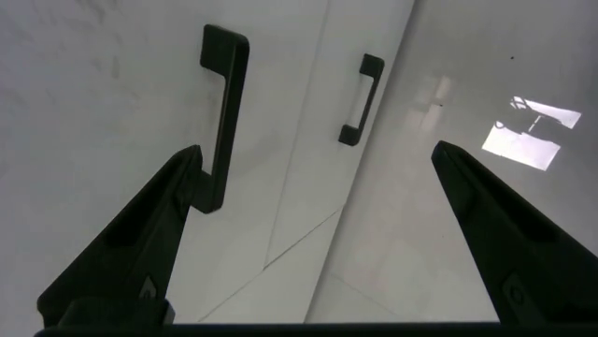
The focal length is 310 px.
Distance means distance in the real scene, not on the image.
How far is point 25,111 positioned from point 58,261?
76 mm

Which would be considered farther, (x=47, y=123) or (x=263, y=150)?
(x=263, y=150)

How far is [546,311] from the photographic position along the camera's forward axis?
0.074 metres

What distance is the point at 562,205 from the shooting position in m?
0.437

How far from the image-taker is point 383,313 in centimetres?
63.6

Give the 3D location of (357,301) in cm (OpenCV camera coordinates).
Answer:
(12.9, 28.4, 66.7)

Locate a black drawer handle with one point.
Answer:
[224, 107]

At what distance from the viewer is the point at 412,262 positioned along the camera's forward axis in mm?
575

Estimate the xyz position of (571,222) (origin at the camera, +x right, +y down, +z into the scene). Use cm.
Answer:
(39.3, 7.3, 43.7)

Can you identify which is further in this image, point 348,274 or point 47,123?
point 348,274

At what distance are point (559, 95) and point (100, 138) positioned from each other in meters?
0.525

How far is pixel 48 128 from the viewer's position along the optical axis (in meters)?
0.124

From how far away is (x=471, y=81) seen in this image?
456mm

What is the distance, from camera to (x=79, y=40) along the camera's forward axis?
121mm

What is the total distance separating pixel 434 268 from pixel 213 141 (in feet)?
1.658

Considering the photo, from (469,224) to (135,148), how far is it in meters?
0.155

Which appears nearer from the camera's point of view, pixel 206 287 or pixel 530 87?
pixel 206 287

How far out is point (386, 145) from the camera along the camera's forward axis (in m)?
0.547
